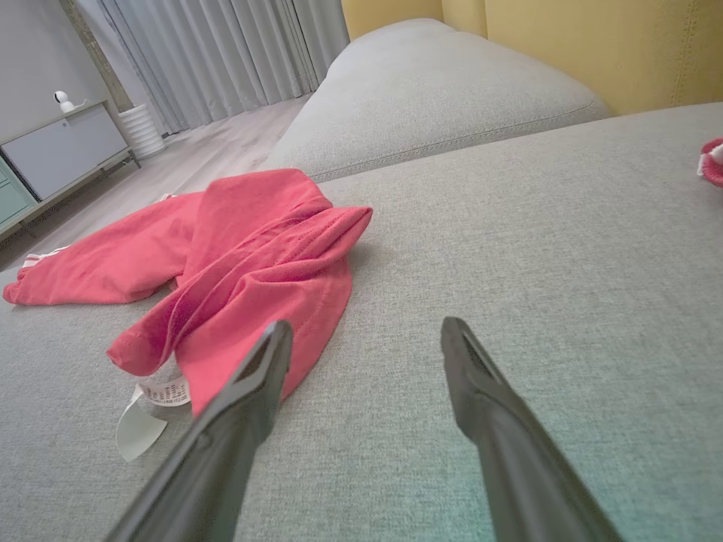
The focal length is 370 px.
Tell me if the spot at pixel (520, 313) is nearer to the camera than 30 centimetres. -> yes
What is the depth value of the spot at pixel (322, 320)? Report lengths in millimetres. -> around 190 millimetres
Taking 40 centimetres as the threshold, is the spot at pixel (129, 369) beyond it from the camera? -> no
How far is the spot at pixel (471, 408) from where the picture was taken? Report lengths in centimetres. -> around 8.0 centimetres
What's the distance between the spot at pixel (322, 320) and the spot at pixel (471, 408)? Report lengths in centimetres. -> around 11.9 centimetres
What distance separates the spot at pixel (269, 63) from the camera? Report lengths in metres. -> around 3.413 metres
